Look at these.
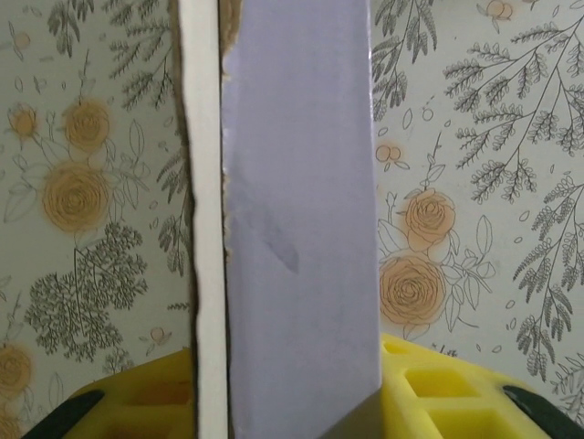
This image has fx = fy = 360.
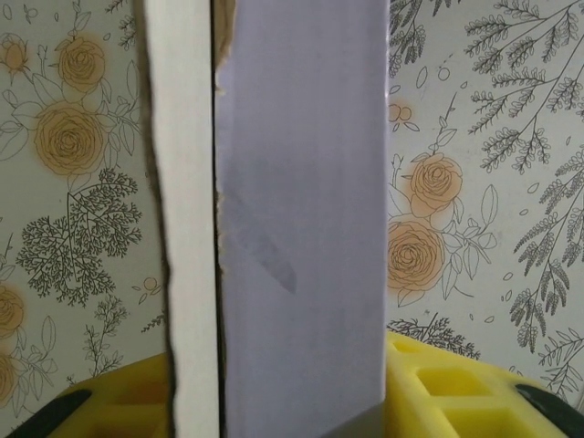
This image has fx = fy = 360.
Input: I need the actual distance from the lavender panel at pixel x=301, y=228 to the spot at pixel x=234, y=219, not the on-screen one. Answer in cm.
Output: 1.0cm
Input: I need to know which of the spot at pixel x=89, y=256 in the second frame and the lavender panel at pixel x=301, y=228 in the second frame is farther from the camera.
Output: the spot at pixel x=89, y=256 in the second frame
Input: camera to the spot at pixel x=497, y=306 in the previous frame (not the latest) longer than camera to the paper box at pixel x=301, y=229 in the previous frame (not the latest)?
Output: yes
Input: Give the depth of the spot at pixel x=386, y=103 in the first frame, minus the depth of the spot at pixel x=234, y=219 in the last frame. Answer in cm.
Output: 14.1cm
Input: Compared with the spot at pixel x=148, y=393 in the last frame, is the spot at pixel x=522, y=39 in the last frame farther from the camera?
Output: yes
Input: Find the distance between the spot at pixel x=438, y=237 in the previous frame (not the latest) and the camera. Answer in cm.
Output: 19.1cm
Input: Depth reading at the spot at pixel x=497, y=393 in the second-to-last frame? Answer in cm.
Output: 6.1cm
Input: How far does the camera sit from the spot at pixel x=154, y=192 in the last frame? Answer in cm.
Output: 19.4cm
